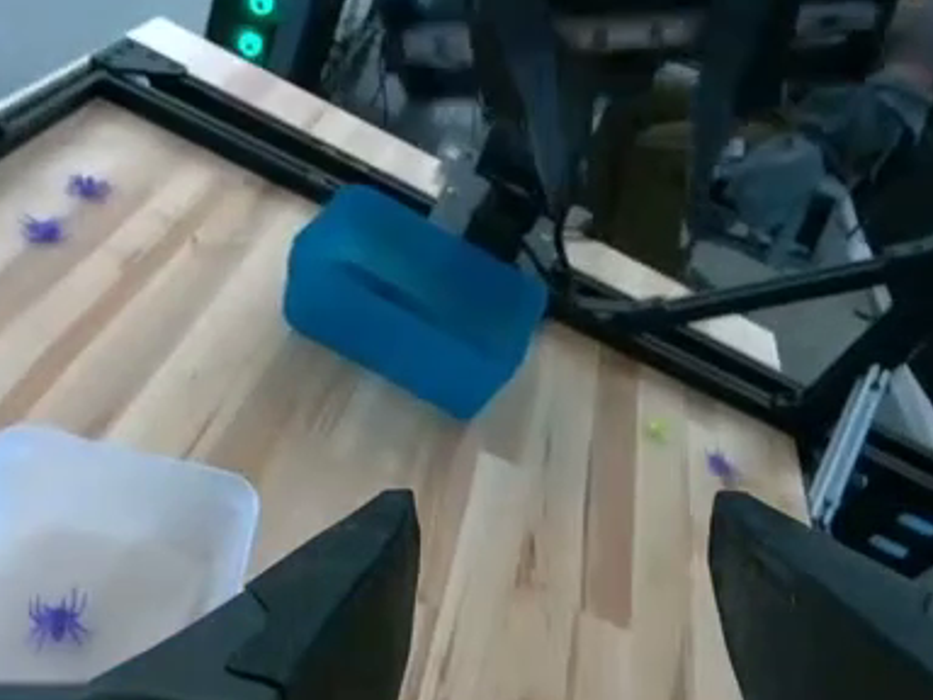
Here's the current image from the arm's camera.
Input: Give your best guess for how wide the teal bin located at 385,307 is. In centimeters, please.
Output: Looks like 18.1 cm.
